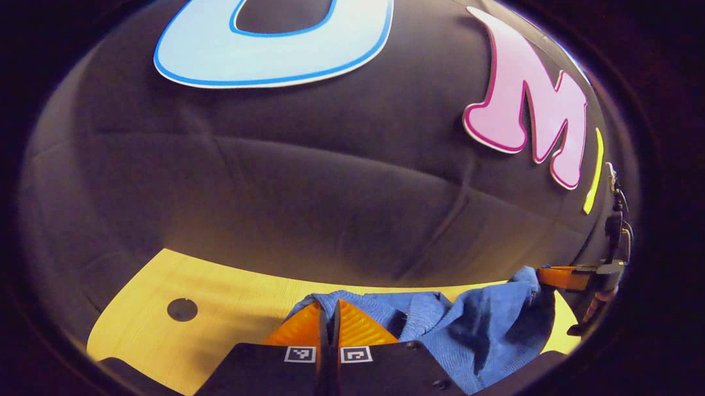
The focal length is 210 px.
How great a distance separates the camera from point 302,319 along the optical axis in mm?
90

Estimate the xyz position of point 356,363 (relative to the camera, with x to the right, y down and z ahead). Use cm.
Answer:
(0.4, 6.4, 4.9)

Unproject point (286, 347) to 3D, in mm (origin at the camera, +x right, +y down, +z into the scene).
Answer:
(-24, 66, 57)

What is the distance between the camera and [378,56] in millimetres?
116

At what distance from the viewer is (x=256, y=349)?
52mm

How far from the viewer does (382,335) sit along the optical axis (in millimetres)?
77

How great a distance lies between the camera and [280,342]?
66 mm

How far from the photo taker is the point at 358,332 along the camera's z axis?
79 millimetres

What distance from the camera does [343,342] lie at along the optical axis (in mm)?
70

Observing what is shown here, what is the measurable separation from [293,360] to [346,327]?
0.039 m

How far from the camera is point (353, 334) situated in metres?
0.078

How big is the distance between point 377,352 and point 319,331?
35 millimetres
